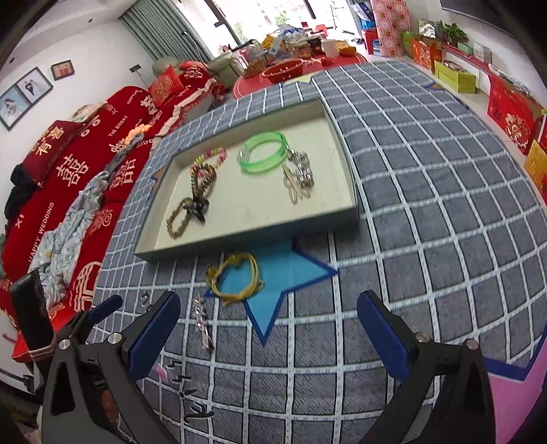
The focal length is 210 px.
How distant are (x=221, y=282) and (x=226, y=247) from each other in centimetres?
3.7

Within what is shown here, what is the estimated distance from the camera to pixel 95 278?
0.65m

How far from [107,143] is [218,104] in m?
1.33

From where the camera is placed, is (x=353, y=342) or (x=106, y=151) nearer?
(x=353, y=342)

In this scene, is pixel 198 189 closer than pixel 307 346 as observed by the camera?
No

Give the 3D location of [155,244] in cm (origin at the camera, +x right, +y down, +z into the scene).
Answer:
(-17.6, 1.6, 29.6)

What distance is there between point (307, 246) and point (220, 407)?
0.580ft

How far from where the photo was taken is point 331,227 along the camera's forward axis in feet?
0.58

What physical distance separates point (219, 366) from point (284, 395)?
6.8 cm

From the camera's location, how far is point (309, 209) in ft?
0.68

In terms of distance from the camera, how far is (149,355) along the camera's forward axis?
6.8 cm

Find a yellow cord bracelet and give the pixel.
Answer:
(236,278)

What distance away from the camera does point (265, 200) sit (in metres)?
0.24

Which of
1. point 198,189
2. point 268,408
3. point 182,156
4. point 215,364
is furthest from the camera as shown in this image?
point 182,156

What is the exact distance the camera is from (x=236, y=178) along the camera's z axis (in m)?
0.28

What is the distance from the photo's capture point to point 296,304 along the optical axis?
17.0 centimetres

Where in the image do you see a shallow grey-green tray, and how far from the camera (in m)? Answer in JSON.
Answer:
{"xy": [239, 240], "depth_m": 0.202}

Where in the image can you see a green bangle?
(263, 152)

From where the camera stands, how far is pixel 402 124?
0.21 metres

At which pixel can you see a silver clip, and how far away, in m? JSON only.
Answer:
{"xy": [202, 324], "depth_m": 0.189}

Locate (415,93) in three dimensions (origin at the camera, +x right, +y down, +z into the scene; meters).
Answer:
(0.253, -0.239, 0.230)
